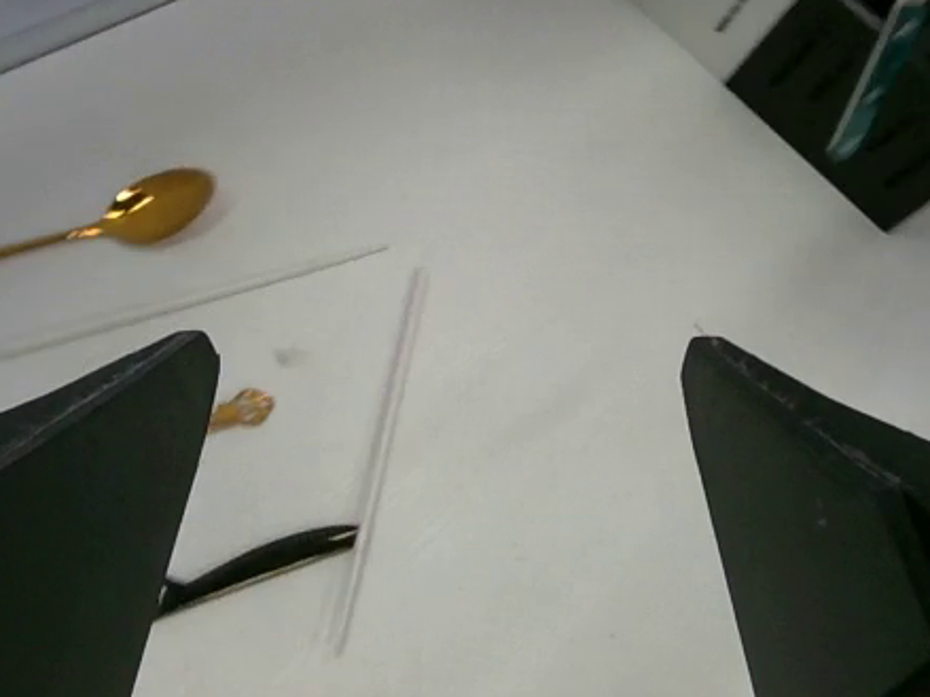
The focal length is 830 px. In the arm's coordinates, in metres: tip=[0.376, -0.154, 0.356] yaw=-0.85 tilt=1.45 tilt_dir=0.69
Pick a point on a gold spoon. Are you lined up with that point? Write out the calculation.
Gold spoon: pixel (164, 206)
Spot straight below the gripper: (273, 623)
Offset right in the image ~ -0.098 m
Offset up in the image ~ 0.218 m
Image right, in the arm's axes = (cos(yaw), sin(yaw)) = (cos(-0.85), sin(-0.85)) = (0.660, -0.751)
Image up, in the arm's axes = (-sin(yaw), cos(yaw)) = (0.751, 0.660)
Move = offset right * image right + offset up * image up = -0.098 * (0.660, -0.751) + 0.218 * (0.751, 0.660) = (0.099, 0.217) m
Goal = tip + move = (0.376, -0.154) + (0.099, 0.217) = (0.475, 0.063) m
Distance to move = sqrt(0.099**2 + 0.217**2) = 0.239 m
Lined up (within 0.02 m)? 0.239 >= 0.02, so no
